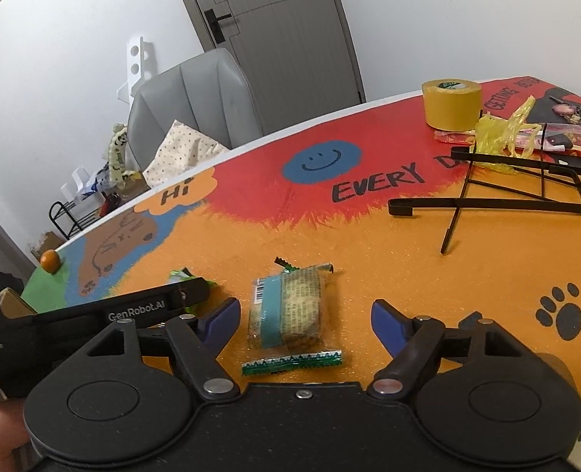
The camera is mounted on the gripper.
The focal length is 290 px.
11 cm — is the spot at <498, 295> closer than that to the camera?
no
Which one is less deep in the scene, the spot at <144, 44> or the spot at <88, 406>? Tell me briefly.
That would be the spot at <88, 406>.
Which is further into the scene, the spot at <386, 163> or the spot at <427, 190>? Tell me briefly.
The spot at <386, 163> is the farther one.
Tell me the distance between the camera and the spot at <538, 162>. Tell me briefly.
Estimated at 19.8 cm.
Estimate depth: the spot at <70, 143>. Tell me briefly.
Somewhere near 155.7 cm.
